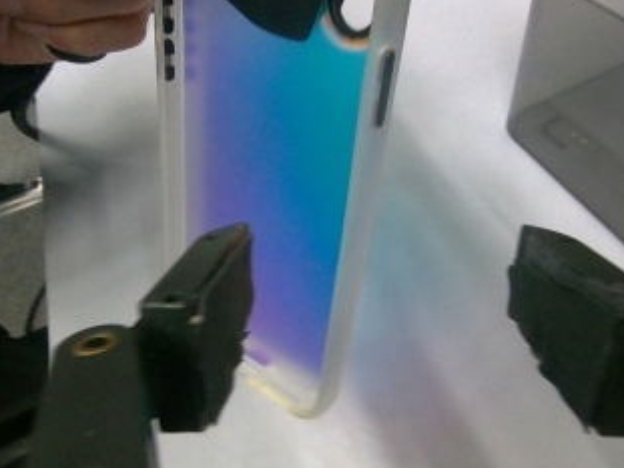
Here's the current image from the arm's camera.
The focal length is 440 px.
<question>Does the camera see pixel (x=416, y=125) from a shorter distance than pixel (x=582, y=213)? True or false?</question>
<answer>false</answer>
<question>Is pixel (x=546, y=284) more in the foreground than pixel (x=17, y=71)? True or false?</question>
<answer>true</answer>
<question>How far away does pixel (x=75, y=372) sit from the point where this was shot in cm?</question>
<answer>about 6.4 centimeters</answer>
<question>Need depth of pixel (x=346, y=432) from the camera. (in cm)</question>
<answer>about 19.0 centimeters</answer>
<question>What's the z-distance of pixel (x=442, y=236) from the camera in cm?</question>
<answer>about 23.4 centimeters</answer>
